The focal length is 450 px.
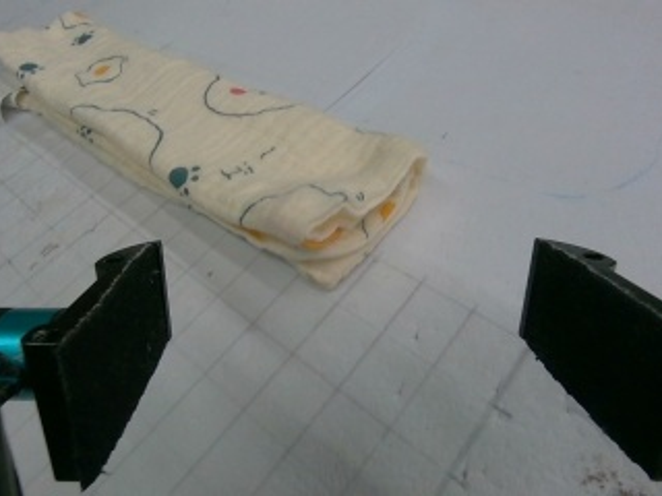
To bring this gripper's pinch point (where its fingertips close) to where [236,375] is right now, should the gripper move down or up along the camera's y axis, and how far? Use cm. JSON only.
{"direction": "down", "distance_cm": 3.6}

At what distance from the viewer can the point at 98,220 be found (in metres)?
0.20

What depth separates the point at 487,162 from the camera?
193 millimetres

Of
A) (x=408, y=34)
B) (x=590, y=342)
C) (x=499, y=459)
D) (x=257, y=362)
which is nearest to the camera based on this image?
(x=590, y=342)

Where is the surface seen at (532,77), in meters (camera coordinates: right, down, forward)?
(0.096, -0.082, 0.222)

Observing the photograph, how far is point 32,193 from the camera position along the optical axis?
0.723 feet

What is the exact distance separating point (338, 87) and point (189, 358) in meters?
0.16

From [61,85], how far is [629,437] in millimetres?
281

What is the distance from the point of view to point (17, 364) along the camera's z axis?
6.5 centimetres

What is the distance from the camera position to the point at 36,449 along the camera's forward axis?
0.461 feet

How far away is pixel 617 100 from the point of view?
0.672 ft

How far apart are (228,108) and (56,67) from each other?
12.9 centimetres

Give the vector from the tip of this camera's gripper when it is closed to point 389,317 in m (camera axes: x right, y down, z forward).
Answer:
(0.020, 0.017, 0.043)

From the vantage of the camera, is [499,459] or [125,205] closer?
[499,459]

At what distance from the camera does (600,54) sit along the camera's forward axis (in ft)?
0.74

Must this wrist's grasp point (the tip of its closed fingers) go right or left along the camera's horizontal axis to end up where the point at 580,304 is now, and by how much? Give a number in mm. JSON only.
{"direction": "right", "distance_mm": 45}

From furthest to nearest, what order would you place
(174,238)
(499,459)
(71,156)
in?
(71,156) → (174,238) → (499,459)

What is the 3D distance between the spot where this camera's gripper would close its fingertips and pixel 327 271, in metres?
0.05

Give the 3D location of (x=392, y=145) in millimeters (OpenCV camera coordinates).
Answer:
(22, -38, 171)

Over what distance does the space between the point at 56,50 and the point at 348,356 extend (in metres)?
0.27

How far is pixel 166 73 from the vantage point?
227 mm

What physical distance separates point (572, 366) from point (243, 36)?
273 mm

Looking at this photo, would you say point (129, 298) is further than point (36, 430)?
No

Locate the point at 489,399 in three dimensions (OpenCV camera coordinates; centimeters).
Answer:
(4.6, 4.5, 13.5)

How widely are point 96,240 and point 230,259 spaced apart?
6.7 cm

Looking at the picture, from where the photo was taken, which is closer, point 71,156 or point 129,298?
point 129,298

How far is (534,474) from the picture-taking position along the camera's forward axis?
4.81 inches
